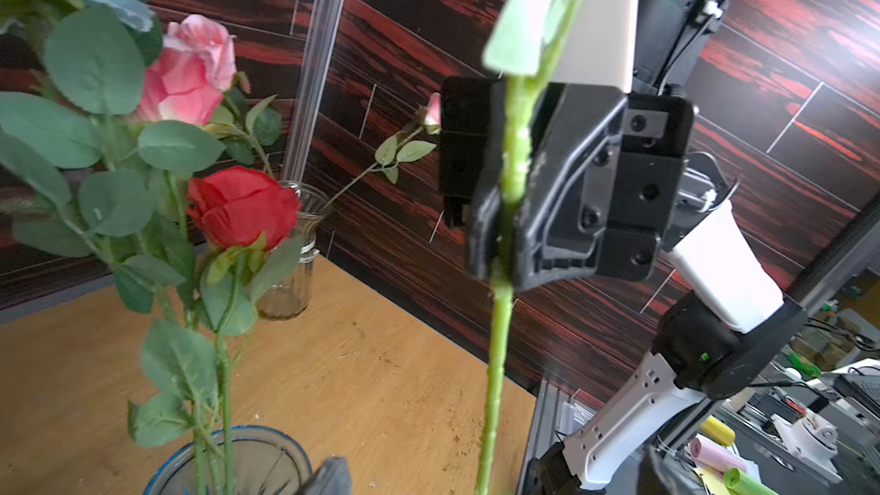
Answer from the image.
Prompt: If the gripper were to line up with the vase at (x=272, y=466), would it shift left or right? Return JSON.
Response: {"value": "left"}

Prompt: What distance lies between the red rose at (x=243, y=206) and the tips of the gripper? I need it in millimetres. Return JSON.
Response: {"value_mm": 249}

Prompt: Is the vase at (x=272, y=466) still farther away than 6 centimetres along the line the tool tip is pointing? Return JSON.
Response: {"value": true}

